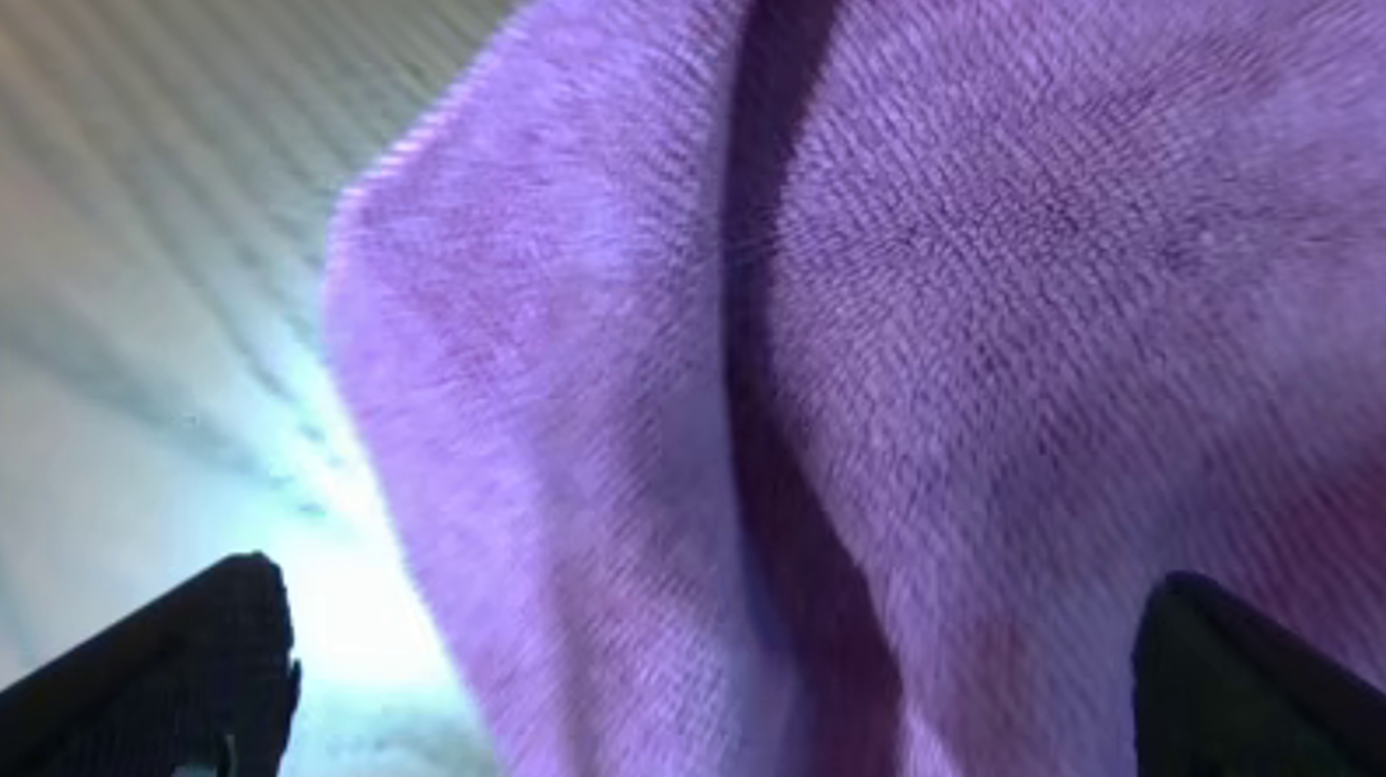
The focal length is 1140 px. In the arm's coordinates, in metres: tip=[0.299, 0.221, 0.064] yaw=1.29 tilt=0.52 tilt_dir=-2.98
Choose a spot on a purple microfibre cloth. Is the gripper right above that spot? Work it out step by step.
Purple microfibre cloth: at (1156, 194)
Spot straight below the gripper: (805, 524)
Error right in the image ≈ 0.043 m
Error up in the image ≈ 0.043 m
Image right, in the arm's axes = (cos(yaw), sin(yaw)) = (cos(1.29), sin(1.29)) = (0.277, 0.961)
Image up, in the arm's axes = (-sin(yaw), cos(yaw)) = (-0.961, 0.277)
Move = error right × image right + error up × image up = 0.043 × (0.277, 0.961) + 0.043 × (-0.961, 0.277) = (-0.029, 0.053) m
Goal = tip + move = (0.299, 0.221) + (-0.029, 0.053) = (0.270, 0.274) m
Distance to move = √((-0.029)² + 0.053²) = 0.060 m
Lined up (within 0.02 m)? 0.060 ≥ 0.02, so no
